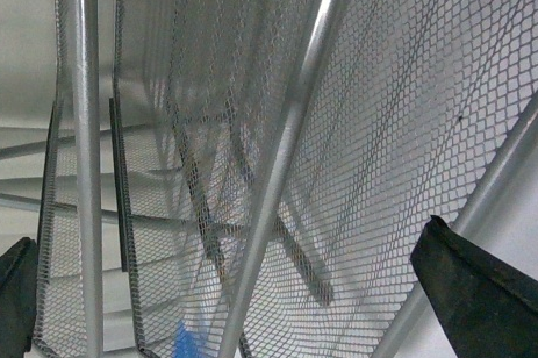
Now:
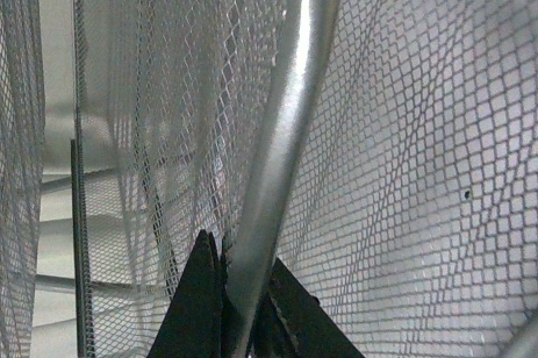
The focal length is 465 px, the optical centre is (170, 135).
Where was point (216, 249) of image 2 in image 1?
on the gripper
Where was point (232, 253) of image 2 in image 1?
on the gripper
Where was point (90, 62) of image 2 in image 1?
[131, 28]
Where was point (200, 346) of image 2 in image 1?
on the gripper
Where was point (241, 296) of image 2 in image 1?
on the gripper
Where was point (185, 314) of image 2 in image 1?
on the gripper
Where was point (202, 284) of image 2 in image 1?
on the gripper
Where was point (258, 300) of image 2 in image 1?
on the gripper
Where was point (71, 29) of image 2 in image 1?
out of view
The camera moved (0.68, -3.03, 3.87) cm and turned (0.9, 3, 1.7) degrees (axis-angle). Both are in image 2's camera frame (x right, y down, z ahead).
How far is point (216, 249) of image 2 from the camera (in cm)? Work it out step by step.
Same point in image 1: it moves with the camera, so can't triangulate
Depth ≈ 8.8 cm
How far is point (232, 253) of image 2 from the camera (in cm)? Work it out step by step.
Same point in image 1: it moves with the camera, so can't triangulate
Depth ≈ 7.9 cm
